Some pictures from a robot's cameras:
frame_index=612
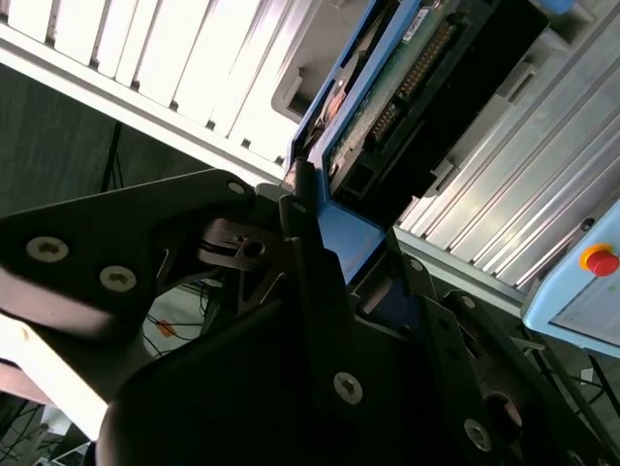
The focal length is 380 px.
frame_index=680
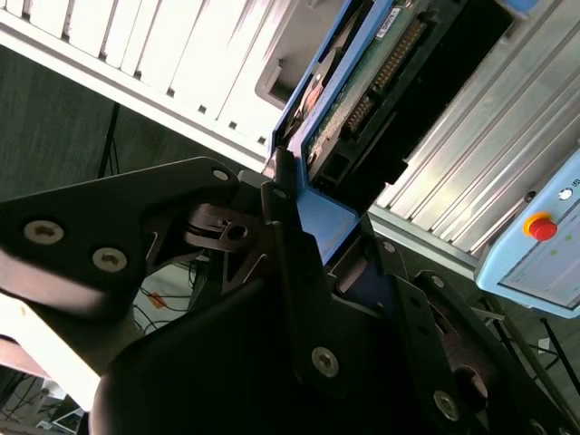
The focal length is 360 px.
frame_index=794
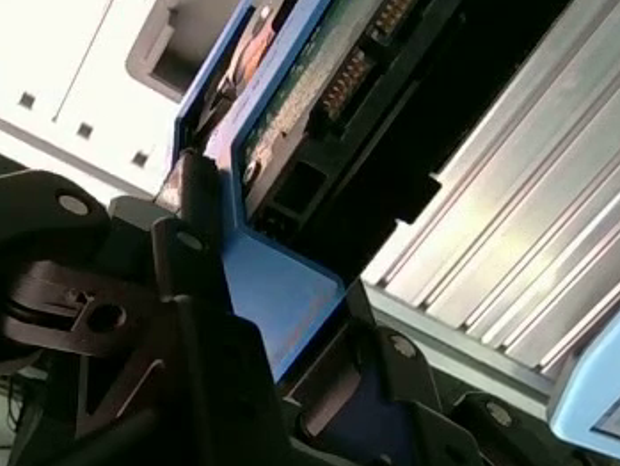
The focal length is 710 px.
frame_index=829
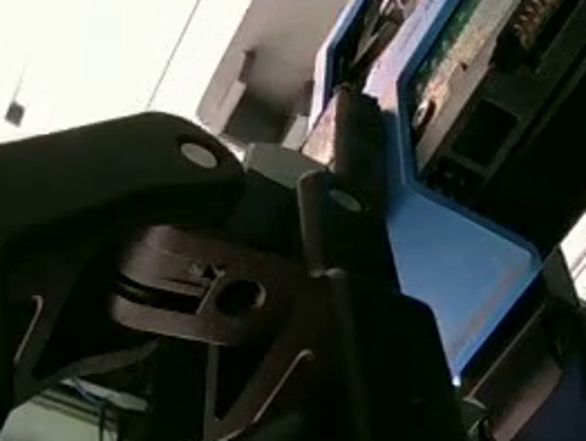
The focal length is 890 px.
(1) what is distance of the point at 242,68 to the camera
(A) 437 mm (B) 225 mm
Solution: (A)
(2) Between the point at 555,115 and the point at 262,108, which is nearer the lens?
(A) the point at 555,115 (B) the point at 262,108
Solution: (A)
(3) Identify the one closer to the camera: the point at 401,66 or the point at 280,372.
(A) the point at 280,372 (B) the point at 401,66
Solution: (A)
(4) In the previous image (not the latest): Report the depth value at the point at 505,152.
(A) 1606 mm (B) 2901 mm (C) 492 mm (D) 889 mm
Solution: (C)
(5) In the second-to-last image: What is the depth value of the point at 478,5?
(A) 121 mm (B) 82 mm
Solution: (A)
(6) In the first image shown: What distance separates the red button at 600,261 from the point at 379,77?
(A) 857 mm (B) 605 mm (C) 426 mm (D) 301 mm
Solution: (C)
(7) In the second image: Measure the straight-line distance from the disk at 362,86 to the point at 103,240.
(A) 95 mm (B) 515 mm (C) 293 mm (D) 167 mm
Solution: (A)
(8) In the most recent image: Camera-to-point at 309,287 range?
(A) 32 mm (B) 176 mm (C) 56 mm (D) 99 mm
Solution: (D)
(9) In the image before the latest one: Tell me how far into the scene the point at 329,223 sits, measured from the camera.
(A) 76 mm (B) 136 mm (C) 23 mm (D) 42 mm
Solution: (B)
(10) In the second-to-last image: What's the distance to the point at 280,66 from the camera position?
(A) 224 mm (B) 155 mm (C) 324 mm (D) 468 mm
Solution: (B)
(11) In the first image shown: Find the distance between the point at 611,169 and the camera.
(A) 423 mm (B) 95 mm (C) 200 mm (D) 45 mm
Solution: (A)
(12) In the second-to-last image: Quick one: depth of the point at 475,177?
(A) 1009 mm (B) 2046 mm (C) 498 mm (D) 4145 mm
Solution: (C)
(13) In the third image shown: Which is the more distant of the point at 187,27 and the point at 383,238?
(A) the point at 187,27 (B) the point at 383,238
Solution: (A)
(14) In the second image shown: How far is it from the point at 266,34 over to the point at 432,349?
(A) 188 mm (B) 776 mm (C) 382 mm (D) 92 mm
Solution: (C)
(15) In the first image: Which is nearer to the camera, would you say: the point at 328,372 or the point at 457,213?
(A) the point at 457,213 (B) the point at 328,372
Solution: (B)
